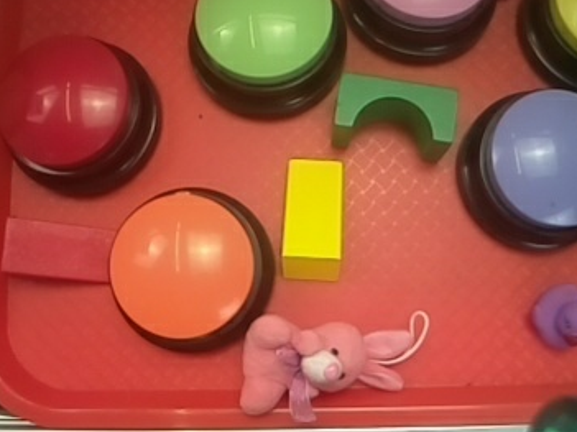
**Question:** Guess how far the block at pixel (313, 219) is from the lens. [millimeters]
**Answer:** 281

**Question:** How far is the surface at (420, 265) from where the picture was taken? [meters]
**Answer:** 0.291

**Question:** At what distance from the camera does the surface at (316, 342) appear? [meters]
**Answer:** 0.257

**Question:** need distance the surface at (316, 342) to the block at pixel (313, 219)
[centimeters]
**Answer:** 6.3

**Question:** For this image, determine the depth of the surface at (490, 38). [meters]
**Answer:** 0.314

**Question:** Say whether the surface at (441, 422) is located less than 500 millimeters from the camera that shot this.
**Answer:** Yes.

